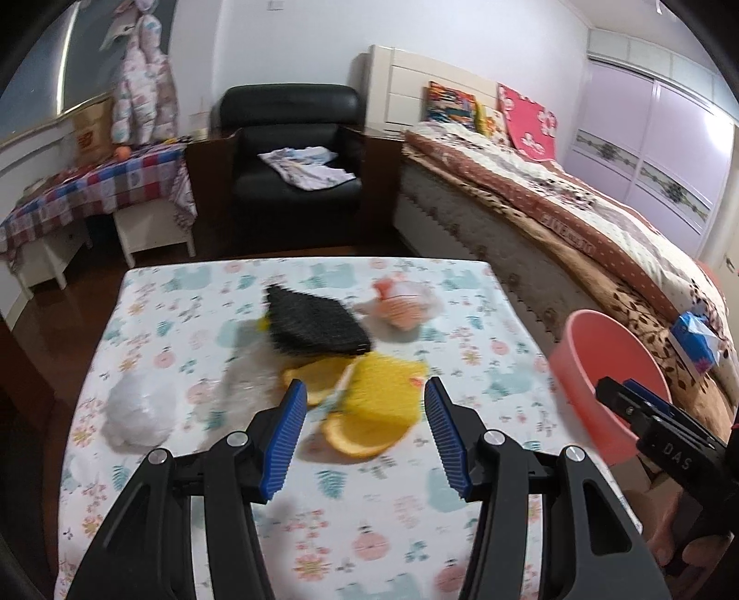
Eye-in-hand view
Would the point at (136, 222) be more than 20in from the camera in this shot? yes
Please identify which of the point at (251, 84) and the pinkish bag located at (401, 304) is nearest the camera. I'd say the pinkish bag located at (401, 304).
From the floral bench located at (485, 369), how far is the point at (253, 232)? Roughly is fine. Approximately 43in.
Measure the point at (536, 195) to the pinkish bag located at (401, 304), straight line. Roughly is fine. Close to 27in.
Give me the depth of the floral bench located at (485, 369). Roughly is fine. Around 11in.
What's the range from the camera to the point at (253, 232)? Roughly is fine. Looks like 43in.
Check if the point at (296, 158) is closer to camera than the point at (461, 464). no
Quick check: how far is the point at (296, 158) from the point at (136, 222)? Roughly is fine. ~31in
